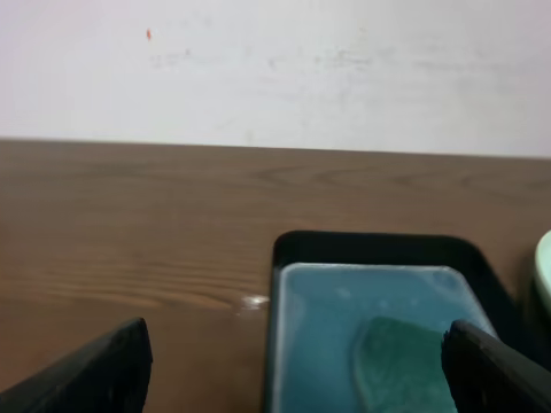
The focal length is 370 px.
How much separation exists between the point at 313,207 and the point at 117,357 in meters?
0.387

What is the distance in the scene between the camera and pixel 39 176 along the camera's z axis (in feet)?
1.677

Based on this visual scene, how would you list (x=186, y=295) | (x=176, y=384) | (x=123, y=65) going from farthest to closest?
(x=123, y=65), (x=186, y=295), (x=176, y=384)

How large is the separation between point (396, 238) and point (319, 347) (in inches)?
5.10

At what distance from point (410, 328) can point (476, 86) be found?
0.467m

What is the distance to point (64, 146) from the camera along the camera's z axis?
0.600 m

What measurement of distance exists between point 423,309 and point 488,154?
0.437 metres

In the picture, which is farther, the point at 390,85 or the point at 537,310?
the point at 390,85

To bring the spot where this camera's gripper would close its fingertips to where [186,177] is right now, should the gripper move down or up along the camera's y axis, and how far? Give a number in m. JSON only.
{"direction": "up", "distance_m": 0.074}

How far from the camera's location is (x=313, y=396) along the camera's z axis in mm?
242

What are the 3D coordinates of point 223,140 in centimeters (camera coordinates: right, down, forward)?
(-8.8, -11.2, 63.8)

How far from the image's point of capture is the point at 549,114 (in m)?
0.585

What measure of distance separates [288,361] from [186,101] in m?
0.469

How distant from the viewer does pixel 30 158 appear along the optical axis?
0.556 m

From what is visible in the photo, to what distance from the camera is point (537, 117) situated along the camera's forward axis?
589 millimetres

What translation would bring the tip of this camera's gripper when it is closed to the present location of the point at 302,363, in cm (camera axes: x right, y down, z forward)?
(1.4, 7.7, 16.8)

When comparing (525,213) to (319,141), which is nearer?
(525,213)

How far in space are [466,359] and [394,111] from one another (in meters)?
0.576

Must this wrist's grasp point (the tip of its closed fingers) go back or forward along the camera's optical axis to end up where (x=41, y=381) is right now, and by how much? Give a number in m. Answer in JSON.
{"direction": "back", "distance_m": 0.031}

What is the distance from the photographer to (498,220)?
1.432 feet

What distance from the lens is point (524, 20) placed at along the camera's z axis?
52.5 cm

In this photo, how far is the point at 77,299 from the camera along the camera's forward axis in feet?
1.058

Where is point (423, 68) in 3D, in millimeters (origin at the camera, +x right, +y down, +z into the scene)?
(230, -216, 567)

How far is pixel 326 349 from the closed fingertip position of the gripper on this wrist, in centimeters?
19.5

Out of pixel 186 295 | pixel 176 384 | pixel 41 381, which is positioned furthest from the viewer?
pixel 186 295

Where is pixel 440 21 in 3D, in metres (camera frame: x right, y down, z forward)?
(0.244, -0.275, 0.535)

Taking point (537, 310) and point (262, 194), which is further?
point (262, 194)
